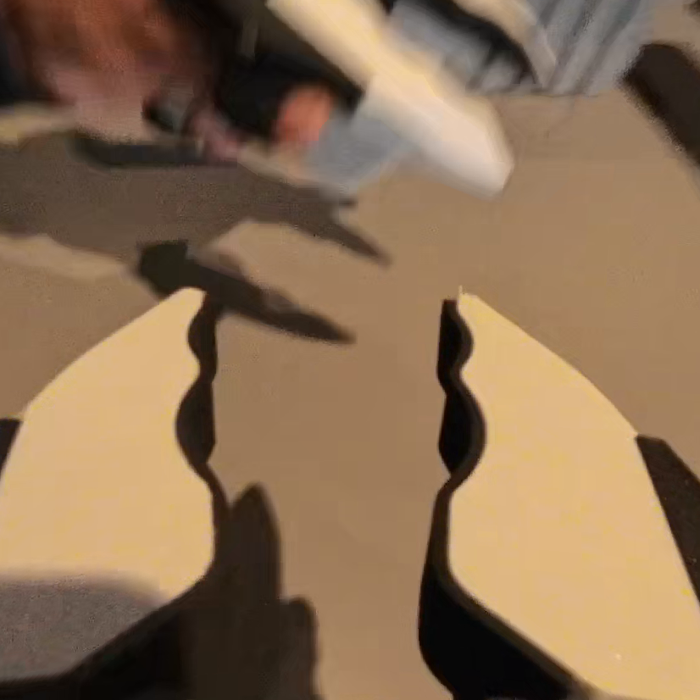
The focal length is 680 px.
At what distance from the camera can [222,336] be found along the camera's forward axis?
321 millimetres

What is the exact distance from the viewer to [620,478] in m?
0.088

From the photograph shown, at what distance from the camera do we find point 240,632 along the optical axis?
246mm

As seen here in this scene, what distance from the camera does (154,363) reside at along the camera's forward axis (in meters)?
0.103

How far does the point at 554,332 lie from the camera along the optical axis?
0.378m

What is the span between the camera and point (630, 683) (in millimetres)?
65

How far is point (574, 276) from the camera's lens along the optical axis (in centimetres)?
41.0

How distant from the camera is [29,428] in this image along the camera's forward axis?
9.0 centimetres
